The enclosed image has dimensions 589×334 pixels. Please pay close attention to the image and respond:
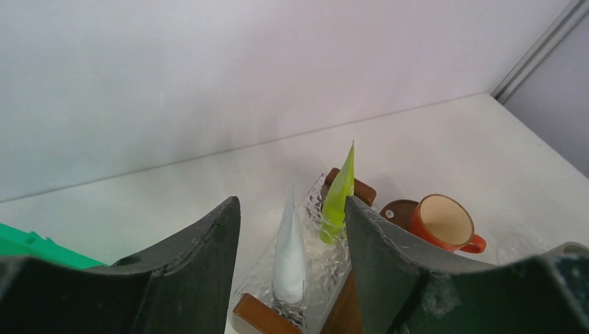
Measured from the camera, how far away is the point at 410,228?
34.9 centimetres

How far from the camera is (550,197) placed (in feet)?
1.62

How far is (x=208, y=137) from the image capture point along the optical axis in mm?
397

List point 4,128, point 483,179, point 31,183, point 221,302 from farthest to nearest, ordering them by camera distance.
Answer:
point 483,179, point 31,183, point 4,128, point 221,302

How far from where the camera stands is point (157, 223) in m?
0.35

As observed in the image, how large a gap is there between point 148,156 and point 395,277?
0.37m

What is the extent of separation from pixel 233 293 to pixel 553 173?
1.932 ft

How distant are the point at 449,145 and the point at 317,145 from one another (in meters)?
0.25

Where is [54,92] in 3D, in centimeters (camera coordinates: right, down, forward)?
(-21.7, -6.7, 26.6)

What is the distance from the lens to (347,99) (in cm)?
46.3

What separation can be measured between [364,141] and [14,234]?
442mm

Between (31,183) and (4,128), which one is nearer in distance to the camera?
(4,128)

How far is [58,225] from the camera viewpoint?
33.1cm

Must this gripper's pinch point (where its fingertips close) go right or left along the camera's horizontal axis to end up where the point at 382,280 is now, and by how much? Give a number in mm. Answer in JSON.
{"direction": "right", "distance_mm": 26}

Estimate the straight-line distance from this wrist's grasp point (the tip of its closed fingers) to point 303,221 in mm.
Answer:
227

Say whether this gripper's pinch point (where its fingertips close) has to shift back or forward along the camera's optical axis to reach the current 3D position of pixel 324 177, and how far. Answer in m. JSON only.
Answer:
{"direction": "forward", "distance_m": 0.206}

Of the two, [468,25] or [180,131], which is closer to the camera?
[180,131]

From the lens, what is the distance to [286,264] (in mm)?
234

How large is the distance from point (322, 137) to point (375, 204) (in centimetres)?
14.1

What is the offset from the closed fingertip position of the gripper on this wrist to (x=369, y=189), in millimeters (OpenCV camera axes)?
(86, 7, 192)

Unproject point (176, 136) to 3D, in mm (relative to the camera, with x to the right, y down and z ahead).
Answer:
(-149, -39, 371)

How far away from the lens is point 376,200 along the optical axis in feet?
1.41

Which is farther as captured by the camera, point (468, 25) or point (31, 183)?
point (468, 25)

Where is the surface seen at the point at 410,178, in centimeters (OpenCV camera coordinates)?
(17.9, 1.6, 46.7)

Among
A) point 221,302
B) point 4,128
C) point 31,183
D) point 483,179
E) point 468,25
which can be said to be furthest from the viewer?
point 483,179

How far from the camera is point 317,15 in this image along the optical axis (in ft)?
1.06

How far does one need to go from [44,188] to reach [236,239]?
339mm
